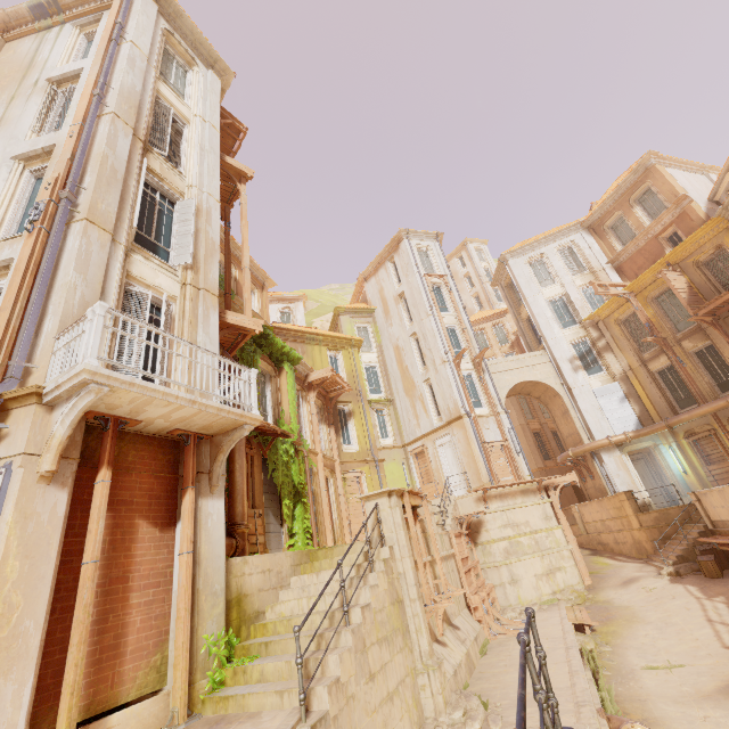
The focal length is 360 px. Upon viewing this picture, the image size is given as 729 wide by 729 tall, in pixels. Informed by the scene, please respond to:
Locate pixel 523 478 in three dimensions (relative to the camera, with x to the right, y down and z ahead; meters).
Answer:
(9.22, 6.64, 21.16)

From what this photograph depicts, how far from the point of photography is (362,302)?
113 feet

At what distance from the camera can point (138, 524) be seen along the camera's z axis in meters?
6.12

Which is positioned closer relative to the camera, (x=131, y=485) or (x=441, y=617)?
(x=131, y=485)

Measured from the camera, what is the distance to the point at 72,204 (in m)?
7.50

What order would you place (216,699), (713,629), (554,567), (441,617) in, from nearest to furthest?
(216,699)
(441,617)
(713,629)
(554,567)

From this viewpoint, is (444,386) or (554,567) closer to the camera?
(554,567)

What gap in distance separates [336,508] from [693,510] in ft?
56.4

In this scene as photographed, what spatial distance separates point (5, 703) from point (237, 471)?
674 cm

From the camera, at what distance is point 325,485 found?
685 inches

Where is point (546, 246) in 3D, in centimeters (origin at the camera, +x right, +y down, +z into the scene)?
(1442, -936, 2894)

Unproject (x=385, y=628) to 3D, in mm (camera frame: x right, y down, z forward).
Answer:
(401, 5019, 6938)

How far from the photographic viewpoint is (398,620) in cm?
753

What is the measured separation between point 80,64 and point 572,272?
29.5m

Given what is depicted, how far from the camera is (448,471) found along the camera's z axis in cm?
2283

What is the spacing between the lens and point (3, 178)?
8.88 meters

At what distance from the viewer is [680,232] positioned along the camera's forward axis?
22.5 metres

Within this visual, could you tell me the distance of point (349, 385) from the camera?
2170 cm

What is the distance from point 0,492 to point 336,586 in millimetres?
5835

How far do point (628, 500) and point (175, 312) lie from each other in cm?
2325

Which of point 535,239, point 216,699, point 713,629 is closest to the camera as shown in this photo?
point 216,699

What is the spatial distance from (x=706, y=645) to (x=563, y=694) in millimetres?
6546
